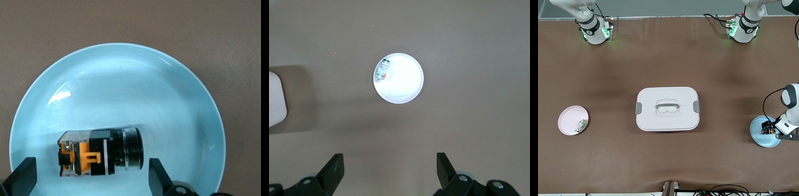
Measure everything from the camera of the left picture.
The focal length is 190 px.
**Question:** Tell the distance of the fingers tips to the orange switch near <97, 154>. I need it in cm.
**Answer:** It measures 2.5 centimeters.

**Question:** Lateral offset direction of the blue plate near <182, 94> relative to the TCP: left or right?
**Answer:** Right for the blue plate near <182, 94>.

